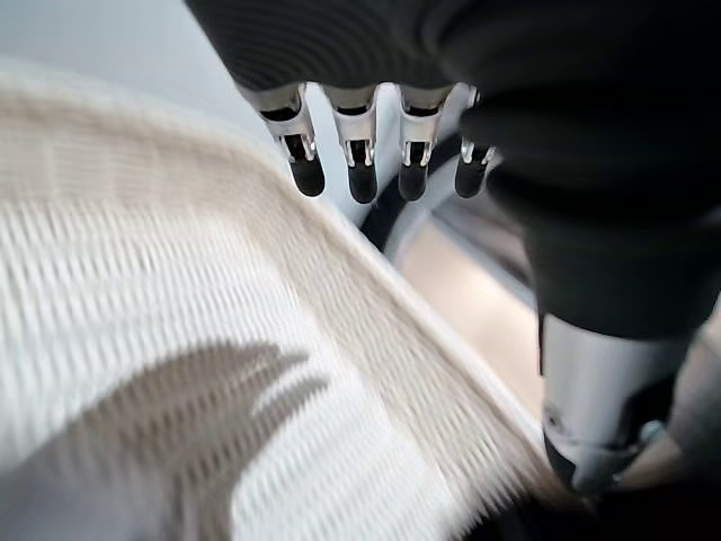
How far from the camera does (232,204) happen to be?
28.2 cm

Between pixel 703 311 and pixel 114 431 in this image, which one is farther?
pixel 114 431

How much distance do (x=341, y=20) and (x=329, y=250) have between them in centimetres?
20.1

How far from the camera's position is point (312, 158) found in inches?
6.15

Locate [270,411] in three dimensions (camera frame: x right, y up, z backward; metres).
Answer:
(-0.058, -0.072, -0.210)

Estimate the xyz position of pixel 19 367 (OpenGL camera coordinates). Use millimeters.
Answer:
(-159, -35, -160)

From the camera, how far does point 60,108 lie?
0.201m

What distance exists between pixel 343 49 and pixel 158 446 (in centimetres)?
18.3

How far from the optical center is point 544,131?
2.08 inches

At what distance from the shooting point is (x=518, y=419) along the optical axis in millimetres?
215

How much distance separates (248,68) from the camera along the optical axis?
8.2 cm

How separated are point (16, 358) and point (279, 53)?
18.6 centimetres

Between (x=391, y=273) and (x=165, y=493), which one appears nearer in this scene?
(x=165, y=493)

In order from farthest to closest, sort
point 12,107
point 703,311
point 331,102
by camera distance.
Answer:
point 12,107, point 331,102, point 703,311

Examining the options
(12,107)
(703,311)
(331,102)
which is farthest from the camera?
(12,107)

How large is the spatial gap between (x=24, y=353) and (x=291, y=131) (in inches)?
6.40

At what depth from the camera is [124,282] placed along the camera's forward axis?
0.212 meters

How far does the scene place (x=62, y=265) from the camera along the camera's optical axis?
0.656ft

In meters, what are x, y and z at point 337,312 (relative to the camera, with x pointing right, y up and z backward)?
(-0.023, -0.016, -0.264)

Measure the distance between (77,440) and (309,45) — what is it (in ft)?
0.600

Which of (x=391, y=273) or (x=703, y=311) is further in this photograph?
(x=391, y=273)

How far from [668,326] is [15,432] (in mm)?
223

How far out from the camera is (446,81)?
3.22 inches
